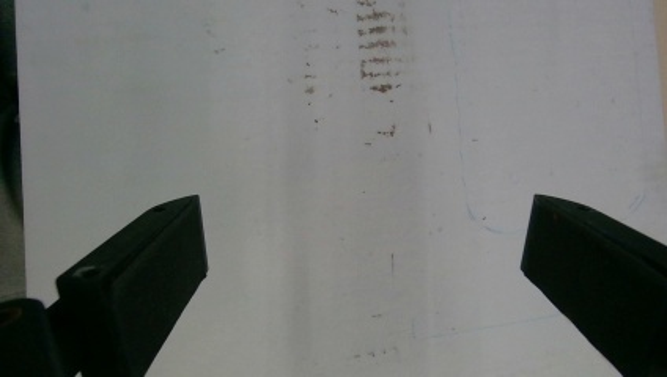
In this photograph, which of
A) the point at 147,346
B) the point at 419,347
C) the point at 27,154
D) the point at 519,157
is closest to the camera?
the point at 147,346

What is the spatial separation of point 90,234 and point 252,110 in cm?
13.2

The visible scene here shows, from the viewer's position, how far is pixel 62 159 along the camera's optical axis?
0.710ft

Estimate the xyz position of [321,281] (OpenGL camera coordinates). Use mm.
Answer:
(-8, -67, -244)

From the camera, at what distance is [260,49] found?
0.793 feet

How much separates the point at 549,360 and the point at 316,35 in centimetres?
31.5

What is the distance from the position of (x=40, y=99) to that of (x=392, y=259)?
258mm

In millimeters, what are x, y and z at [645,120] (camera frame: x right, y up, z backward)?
(278, 60, -302)

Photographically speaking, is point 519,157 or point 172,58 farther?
point 519,157

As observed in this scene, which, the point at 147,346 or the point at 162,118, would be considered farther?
the point at 162,118

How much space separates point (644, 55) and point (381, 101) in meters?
0.252

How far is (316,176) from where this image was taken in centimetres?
24.6

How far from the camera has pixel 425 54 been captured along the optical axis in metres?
0.265

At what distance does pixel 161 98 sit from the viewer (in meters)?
0.228

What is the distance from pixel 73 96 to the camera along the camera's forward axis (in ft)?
0.718

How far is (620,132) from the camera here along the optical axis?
0.297 m

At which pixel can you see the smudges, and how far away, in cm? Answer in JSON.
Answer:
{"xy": [378, 54], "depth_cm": 25.8}

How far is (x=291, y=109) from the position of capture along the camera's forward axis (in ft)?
0.801
